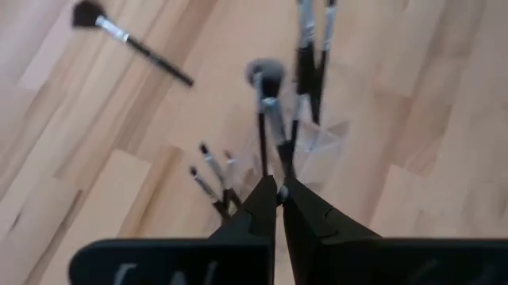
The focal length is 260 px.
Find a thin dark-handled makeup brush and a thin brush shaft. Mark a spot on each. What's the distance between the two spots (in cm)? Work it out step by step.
Thin dark-handled makeup brush: at (89, 15), depth ≈ 27.5 cm
Thin brush shaft: at (154, 56), depth ≈ 27.2 cm
Gap across the image ≈ 8.5 cm
Depth gap = 27.5 - 27.2 = 0.3 cm
Straight-line distance = √(gap across the image² + depth gap²) = √(8.5² + 0.3²) = 8.5 cm
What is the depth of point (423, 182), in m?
0.279
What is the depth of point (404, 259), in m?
0.034
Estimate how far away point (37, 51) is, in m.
0.266
